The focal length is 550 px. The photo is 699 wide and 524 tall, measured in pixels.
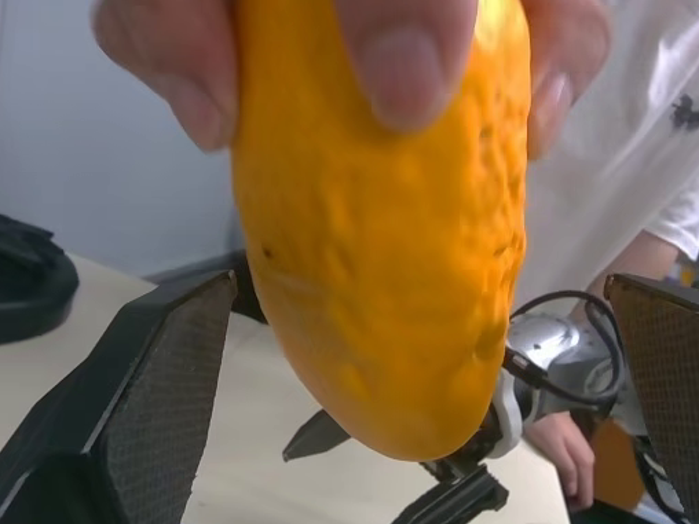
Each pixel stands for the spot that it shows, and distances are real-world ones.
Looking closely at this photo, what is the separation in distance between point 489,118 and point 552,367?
0.278 metres

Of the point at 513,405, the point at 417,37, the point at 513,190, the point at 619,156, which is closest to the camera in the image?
the point at 417,37

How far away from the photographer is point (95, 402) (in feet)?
0.206

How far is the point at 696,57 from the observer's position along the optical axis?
0.583 meters

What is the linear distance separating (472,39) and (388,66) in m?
0.012

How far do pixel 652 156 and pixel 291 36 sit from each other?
68.3cm

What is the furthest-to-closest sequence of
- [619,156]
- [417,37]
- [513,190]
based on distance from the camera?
[619,156]
[513,190]
[417,37]

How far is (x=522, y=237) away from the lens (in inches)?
3.73

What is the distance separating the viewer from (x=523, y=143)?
92 millimetres

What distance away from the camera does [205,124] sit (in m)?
0.084

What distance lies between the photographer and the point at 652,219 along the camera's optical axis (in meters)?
0.683

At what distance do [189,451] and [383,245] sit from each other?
0.139ft

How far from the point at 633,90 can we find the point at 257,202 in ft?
2.110

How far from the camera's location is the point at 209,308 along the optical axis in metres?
0.087

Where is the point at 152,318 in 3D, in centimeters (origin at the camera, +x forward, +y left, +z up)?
(7.5, 2.7, -0.8)

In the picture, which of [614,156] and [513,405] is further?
[614,156]

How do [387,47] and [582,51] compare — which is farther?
[582,51]

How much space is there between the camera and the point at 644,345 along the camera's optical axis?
0.297 ft

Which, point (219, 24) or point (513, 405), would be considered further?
point (513, 405)

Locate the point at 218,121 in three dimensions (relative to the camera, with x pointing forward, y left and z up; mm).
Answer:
(84, 20, 22)

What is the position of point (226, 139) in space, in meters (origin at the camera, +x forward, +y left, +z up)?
(0.087, 0.019, 0.019)

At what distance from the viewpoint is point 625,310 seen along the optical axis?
94 millimetres

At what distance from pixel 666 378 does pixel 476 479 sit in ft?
0.795
